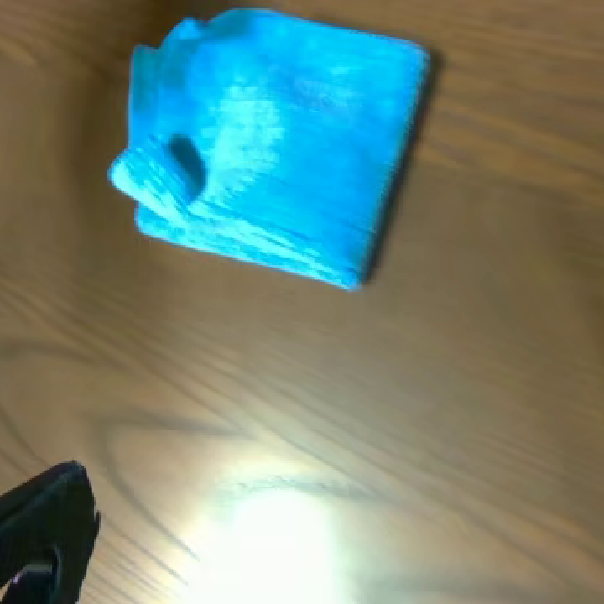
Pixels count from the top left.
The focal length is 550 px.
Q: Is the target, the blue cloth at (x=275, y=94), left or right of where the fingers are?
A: left
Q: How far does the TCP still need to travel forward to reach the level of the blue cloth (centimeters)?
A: 24.3
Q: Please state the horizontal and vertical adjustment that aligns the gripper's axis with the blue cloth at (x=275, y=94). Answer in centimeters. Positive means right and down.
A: (-3.9, -5.0)
